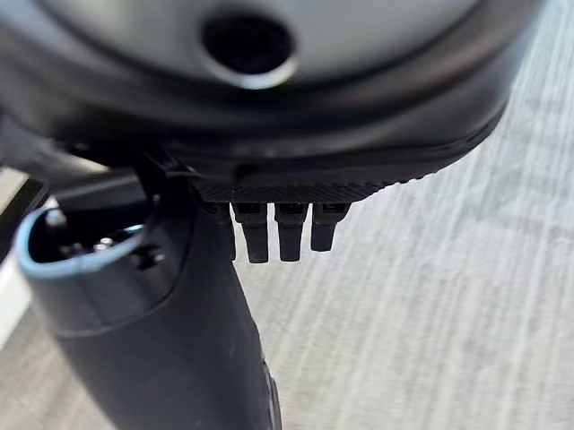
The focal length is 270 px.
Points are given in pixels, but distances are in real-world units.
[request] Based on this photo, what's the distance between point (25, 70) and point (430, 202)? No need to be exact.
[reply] roughly 68 cm
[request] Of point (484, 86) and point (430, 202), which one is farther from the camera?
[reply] point (430, 202)
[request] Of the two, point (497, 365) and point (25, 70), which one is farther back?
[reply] point (497, 365)
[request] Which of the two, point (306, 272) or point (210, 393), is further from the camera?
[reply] point (306, 272)
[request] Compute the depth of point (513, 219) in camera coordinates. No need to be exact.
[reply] roughly 55 cm
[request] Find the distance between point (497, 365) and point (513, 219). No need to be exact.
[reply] roughly 29 cm
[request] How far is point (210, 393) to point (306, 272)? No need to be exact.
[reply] roughly 53 cm
